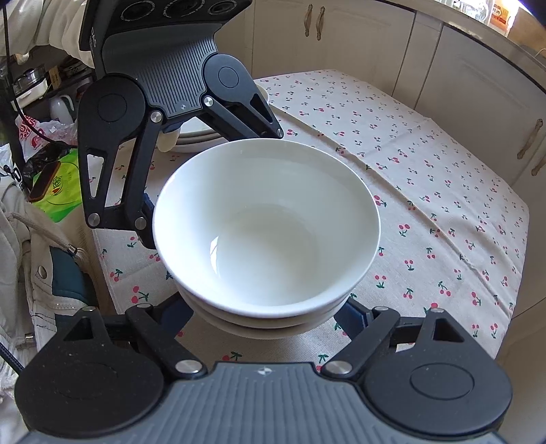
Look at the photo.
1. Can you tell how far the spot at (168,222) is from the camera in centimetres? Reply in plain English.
11.2 cm, roughly.
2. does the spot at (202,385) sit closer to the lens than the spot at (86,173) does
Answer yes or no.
yes
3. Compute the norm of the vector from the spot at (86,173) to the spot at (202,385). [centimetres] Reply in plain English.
Just about 11.8 cm.
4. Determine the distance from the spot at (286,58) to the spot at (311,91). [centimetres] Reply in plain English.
It comes to 66.2 cm.
